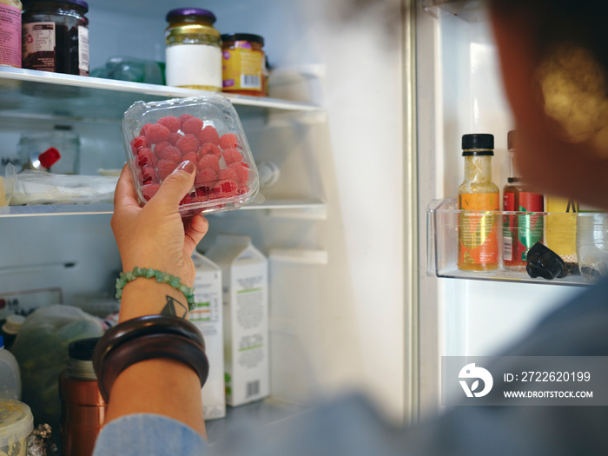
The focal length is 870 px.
At its longest, the condiment bottle seen at (x=519, y=222) measures roughly 15.3 cm.
The actual length of the bottle with black cap seen at (x=479, y=208) is close to 15.4 cm.
The 3D distance between the milk carton seen at (x=244, y=318) and the wide bangle seen at (x=133, y=346) comes to 49.6 cm.
The bottle with black cap seen at (x=479, y=208) is roughly 4.5 cm across.
Judging from the image, the milk carton seen at (x=244, y=318) is about 24.0 cm long.
The maximum extent of the wide bangle seen at (x=133, y=346) is roughly 9.7 cm.
